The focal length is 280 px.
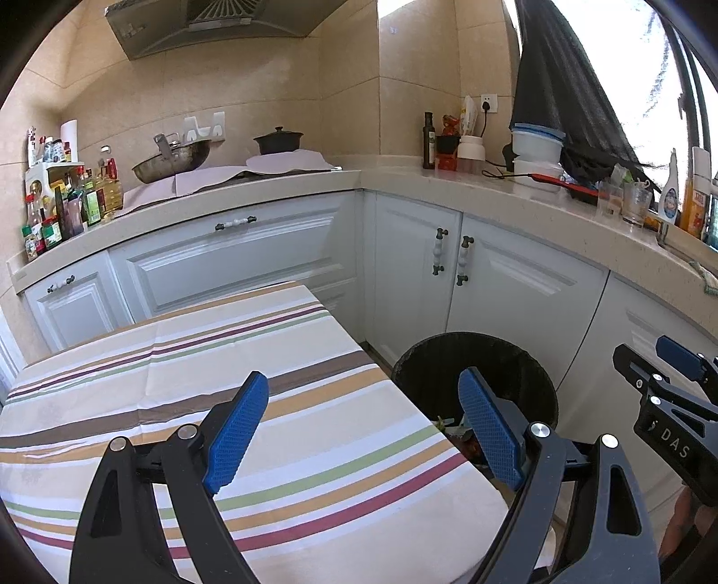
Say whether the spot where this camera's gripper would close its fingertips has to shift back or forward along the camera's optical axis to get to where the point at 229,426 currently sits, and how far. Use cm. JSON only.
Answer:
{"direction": "back", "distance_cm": 5.5}

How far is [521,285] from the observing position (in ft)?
1.567

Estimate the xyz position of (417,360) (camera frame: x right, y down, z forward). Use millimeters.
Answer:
(92, 99, 449)

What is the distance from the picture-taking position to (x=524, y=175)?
62.7 cm

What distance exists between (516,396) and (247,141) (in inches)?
52.66

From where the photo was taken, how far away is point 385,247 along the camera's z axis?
836 mm

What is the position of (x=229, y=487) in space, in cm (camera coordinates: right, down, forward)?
(-11.6, 16.1, 17.9)

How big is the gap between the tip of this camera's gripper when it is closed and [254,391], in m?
0.053

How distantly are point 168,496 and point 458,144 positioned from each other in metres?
1.171

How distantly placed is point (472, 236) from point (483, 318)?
0.187 metres

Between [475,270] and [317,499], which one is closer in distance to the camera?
[317,499]

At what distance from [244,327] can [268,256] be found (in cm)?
43.6

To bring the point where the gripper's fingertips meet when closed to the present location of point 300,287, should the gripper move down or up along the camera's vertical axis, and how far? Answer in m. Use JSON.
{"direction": "up", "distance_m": 0.061}

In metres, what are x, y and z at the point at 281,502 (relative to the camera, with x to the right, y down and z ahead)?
(-0.067, 0.163, 0.174)

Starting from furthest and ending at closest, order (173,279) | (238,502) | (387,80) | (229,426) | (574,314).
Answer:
(387,80)
(173,279)
(574,314)
(238,502)
(229,426)

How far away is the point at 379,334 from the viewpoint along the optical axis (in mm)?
1034

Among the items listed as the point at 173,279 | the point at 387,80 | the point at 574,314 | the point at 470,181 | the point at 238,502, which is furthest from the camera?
the point at 387,80

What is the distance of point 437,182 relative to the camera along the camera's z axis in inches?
21.60

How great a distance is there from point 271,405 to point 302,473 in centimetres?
8.8

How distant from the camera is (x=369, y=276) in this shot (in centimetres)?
97.0

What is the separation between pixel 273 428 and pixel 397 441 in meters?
0.121

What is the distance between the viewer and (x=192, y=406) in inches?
9.93

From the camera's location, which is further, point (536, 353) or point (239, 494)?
point (536, 353)

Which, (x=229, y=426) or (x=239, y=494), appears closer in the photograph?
(x=229, y=426)

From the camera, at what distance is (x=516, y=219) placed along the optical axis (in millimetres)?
418

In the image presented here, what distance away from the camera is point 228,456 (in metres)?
0.069

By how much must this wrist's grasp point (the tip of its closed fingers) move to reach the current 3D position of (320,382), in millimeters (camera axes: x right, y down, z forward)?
(-47, 55, 167)
